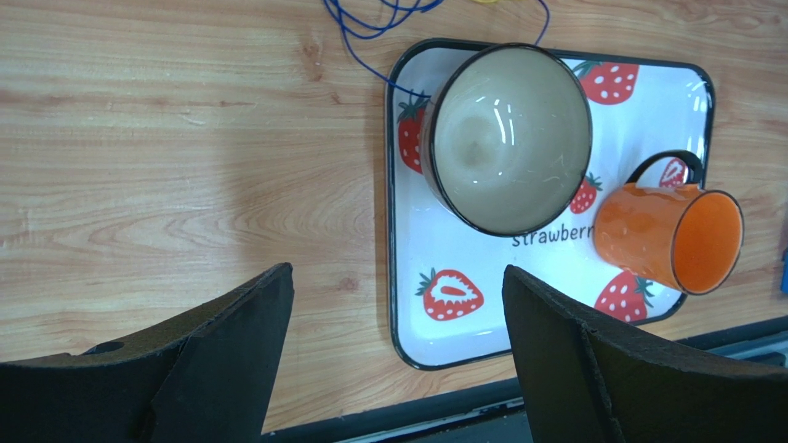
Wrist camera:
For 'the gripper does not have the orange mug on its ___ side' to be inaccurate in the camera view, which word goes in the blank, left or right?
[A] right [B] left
A
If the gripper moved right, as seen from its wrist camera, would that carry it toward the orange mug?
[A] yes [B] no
A
